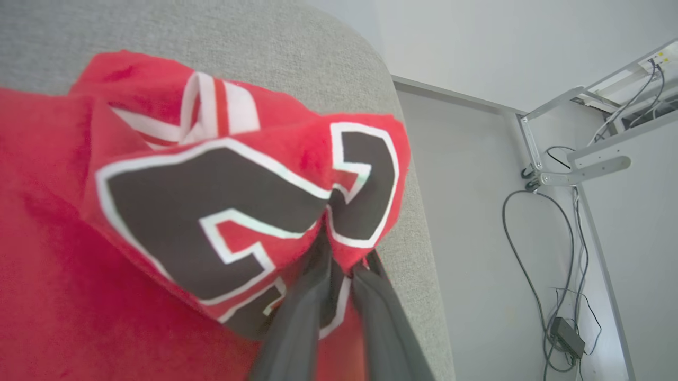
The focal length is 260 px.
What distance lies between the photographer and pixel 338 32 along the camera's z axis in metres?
0.266

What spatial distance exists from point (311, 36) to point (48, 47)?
0.186 meters

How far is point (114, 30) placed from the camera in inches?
6.29

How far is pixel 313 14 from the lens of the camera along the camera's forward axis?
0.259 m

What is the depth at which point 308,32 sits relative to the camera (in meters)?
0.243

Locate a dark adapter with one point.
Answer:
(567, 339)

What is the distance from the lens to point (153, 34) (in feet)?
0.560

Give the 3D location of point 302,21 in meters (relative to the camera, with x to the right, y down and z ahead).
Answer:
(-0.033, -0.160, 0.246)

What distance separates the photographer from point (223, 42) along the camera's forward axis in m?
0.194

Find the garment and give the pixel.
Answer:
[159, 211]

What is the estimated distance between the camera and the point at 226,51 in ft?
0.630

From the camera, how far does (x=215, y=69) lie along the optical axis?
0.181 m

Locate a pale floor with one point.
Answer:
(466, 238)

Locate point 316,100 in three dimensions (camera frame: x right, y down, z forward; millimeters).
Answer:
(-18, -74, 217)
